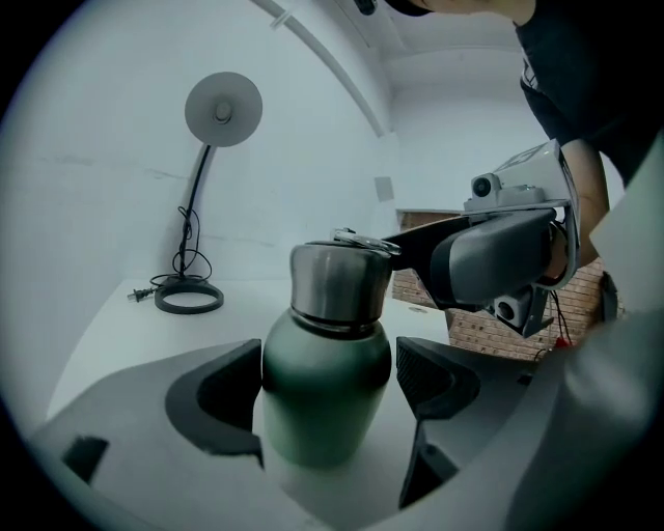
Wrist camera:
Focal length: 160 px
Please estimate how far pixel <361, 172> lies from the steel lid at <337, 277>. No need to be exact.
Answer: roughly 126 cm
How far is pixel <441, 176> to pixel <204, 196>? No need to be exact.
Answer: roughly 167 cm
Give the depth of the steel lid at <337, 277> relative to the camera. No need to be exact.
Answer: roughly 8 cm
Depth of pixel <204, 196> from the viewer? No need to be exact.
Answer: roughly 38 cm
Say the depth of pixel <433, 368>. No need to be exact.
Answer: roughly 7 cm
